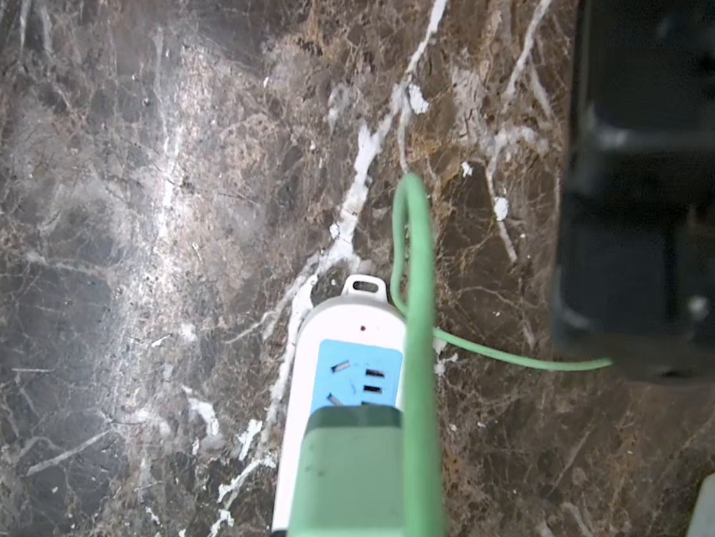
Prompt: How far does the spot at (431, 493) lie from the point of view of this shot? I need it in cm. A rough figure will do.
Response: Roughly 8 cm from the viewpoint.

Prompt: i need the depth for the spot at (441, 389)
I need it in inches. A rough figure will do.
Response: 8 in, roughly.

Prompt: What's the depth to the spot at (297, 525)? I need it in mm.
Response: Depth: 74 mm.

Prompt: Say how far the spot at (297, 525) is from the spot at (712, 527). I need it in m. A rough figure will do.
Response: approx 0.23 m

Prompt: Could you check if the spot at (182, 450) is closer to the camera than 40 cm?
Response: yes

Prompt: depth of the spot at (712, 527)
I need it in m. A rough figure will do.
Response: Maybe 0.20 m.

